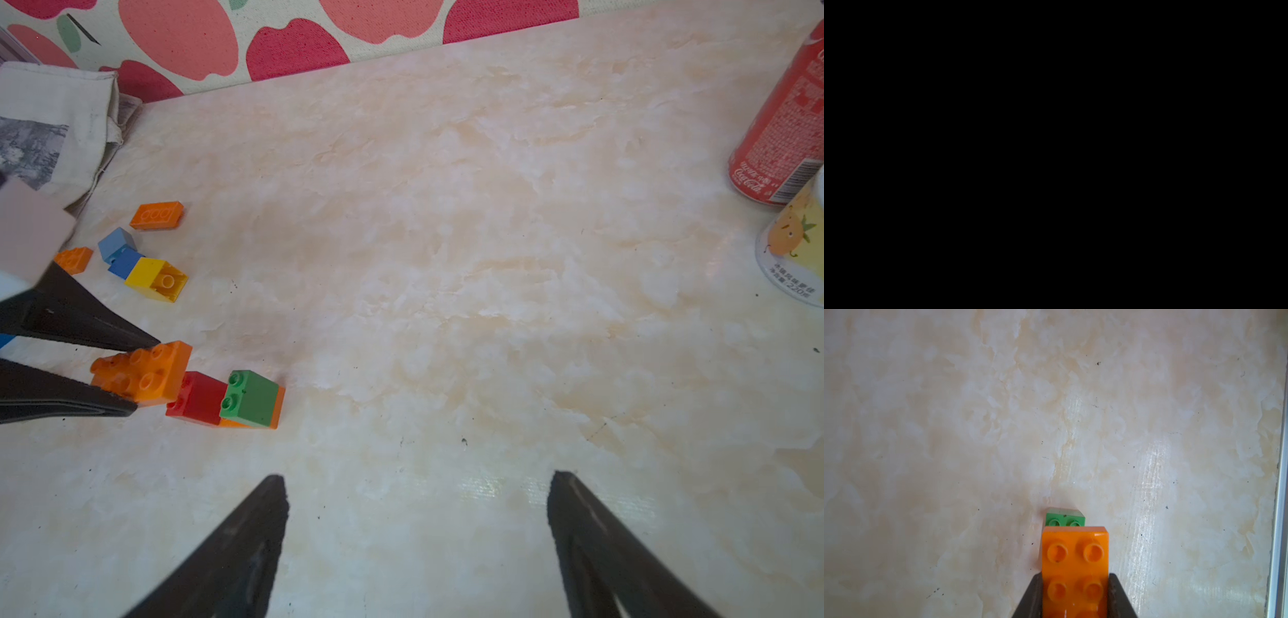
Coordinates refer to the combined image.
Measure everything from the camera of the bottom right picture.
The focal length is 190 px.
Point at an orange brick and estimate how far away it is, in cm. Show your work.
Position in the image: (1075, 588)
Edge pixels: (1042, 587), (1107, 587)
Size in pixels = 1107 - 1042 = 65 px
Physical size: about 2.8 cm
Distance = focal length * physical size / size in pixels = 190 * 2.8 / 65 = 8.2 cm
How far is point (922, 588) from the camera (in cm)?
18.6
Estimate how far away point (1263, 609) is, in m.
0.208
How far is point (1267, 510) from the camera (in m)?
0.214
